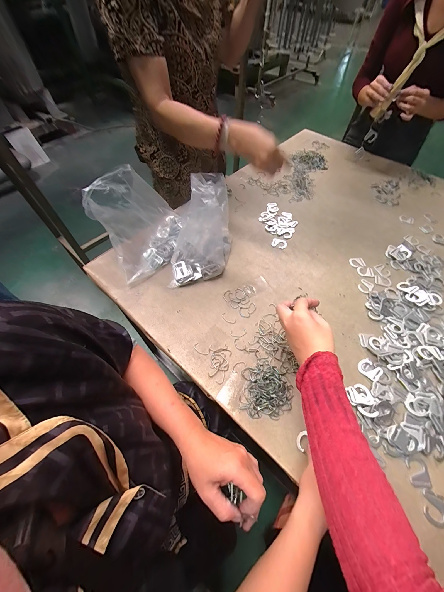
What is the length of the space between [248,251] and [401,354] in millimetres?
447

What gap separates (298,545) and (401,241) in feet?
2.66

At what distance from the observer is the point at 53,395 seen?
195 mm

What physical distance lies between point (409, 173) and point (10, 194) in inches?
112.54

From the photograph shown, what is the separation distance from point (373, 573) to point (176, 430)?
23.6 centimetres

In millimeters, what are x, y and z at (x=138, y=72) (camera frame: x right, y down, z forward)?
(-206, -552, 547)

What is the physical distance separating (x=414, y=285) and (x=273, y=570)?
668 millimetres

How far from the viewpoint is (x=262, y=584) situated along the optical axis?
25.6 centimetres

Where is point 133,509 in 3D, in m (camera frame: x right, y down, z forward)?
(-0.094, 0.227, 0.236)

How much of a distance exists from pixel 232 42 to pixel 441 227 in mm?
944

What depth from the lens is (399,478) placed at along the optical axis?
14.97 inches

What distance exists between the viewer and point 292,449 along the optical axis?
40.4 cm

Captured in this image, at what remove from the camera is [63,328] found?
0.22m

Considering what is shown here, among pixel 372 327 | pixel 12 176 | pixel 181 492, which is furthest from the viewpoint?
pixel 12 176

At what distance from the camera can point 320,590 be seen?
38.8cm

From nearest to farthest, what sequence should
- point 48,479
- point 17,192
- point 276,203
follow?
point 48,479
point 276,203
point 17,192

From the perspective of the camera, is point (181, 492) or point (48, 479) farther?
point (181, 492)

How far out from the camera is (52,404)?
7.65 inches

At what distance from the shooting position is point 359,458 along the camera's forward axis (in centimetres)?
22.1

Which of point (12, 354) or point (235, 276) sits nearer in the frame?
point (12, 354)

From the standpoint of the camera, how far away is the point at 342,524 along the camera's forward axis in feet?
0.65

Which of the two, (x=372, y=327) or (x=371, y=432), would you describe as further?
(x=372, y=327)

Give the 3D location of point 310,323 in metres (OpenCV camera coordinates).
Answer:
(0.127, 0.040, 0.317)
